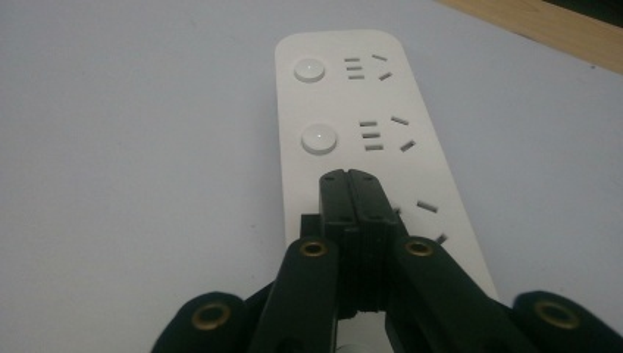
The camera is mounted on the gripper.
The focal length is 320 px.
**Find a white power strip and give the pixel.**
353,125

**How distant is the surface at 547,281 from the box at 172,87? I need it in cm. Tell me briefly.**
I don't see the box anywhere in the frame.

